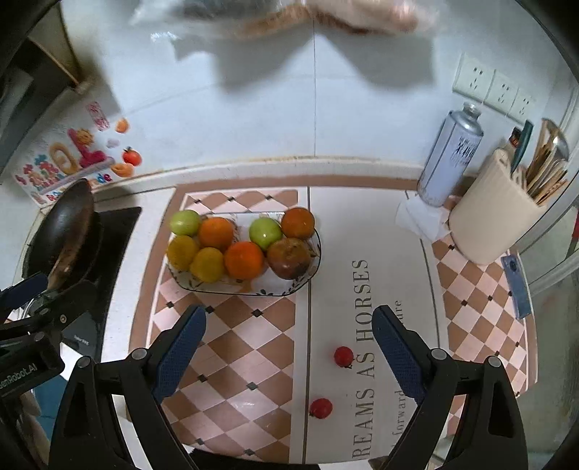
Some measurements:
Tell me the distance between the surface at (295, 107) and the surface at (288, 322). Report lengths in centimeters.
36.8cm
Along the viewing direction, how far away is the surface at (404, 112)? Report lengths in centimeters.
32.6cm
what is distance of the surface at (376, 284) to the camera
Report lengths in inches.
13.9in
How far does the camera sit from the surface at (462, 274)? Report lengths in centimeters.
34.1cm
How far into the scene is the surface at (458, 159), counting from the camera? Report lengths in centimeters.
30.2cm
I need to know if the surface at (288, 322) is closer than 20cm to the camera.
no
